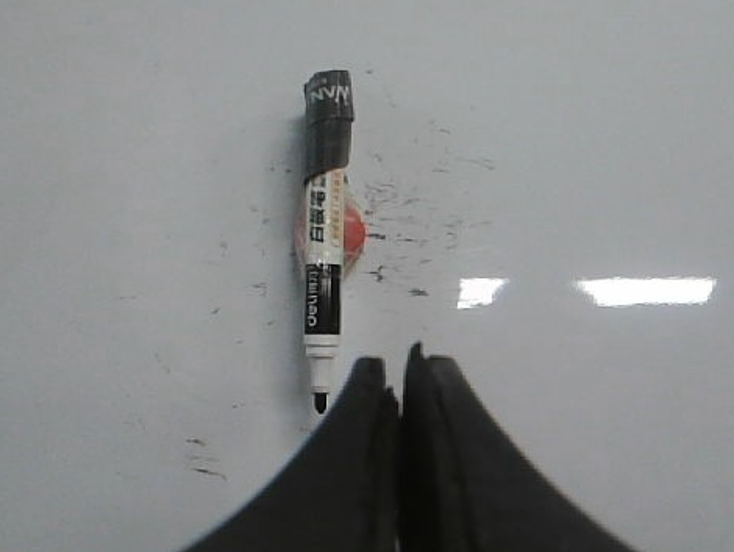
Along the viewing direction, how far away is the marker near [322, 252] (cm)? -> about 31.0 centimetres
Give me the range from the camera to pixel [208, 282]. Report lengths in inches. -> about 13.3 inches
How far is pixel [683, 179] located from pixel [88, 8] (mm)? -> about 277 millimetres
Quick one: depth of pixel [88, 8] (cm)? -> about 35.0 centimetres
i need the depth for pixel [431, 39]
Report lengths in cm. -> about 34.3 centimetres
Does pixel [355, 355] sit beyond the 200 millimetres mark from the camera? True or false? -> true
